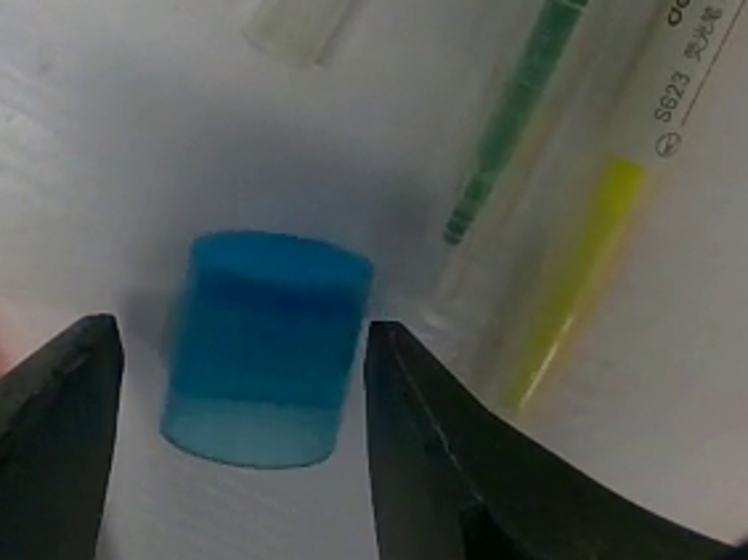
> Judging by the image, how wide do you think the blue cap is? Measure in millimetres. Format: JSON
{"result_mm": 25}
